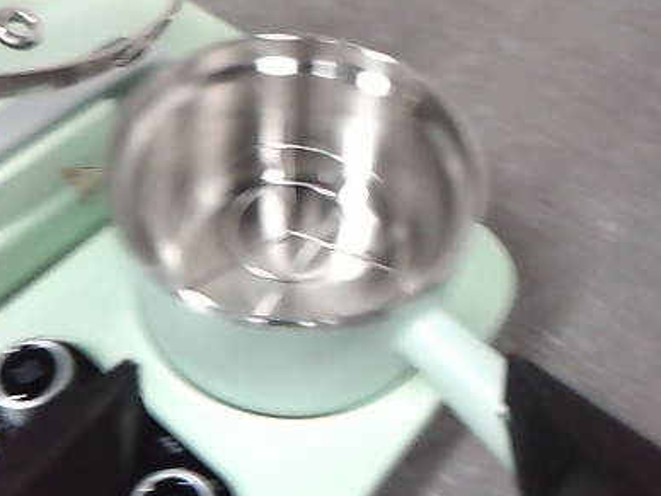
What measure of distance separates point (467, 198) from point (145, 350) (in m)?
0.16

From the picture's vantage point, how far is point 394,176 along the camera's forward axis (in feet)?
1.17

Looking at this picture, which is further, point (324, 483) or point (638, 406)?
point (638, 406)

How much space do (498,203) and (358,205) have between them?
157 mm

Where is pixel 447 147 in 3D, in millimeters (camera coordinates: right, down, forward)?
(51, -44, 334)

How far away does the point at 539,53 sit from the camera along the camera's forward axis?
58.5 cm

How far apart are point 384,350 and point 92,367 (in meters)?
0.13

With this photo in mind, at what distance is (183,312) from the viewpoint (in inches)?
11.65

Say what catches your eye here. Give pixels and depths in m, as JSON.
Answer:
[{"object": "shiny steel bowl", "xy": [298, 193], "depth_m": 0.378}]

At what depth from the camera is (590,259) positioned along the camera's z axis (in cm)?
47.8

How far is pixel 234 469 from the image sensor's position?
0.33m

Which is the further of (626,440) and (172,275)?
(172,275)

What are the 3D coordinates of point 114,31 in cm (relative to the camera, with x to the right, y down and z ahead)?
(-12.1, -12.2, 42.5)

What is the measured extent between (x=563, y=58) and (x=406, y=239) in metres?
0.30

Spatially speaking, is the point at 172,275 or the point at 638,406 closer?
the point at 172,275

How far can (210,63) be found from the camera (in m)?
0.34

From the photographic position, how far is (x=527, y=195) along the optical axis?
1.653ft

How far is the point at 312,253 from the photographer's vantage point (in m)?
0.37
